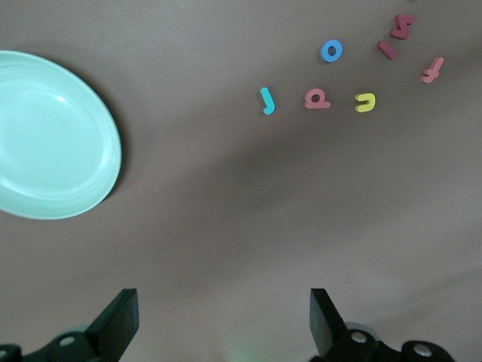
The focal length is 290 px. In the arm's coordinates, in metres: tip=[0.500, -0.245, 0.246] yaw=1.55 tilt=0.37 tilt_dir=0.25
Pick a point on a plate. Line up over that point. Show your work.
Plate: at (61, 141)
Going straight down, the gripper lands at: (215, 151)
Offset right in the picture ≈ -0.189 m
Offset up in the picture ≈ 0.026 m
Picture right, in the arm's axes = (cos(yaw), sin(yaw)) = (cos(1.55), sin(1.55)) = (0.021, 1.000)
Picture up, in the arm's axes = (-sin(yaw), cos(yaw)) = (-1.000, 0.021)
Move = offset right * picture right + offset up * picture up = -0.189 * (0.021, 1.000) + 0.026 * (-1.000, 0.021) = (-0.030, -0.188) m
Goal = tip + move = (0.500, -0.245) + (-0.030, -0.188) = (0.470, -0.433) m
Length of the move = sqrt((-0.030)^2 + (-0.188)^2) = 0.190 m
Already lined up (within 0.02 m)? 0.190 >= 0.02, so no
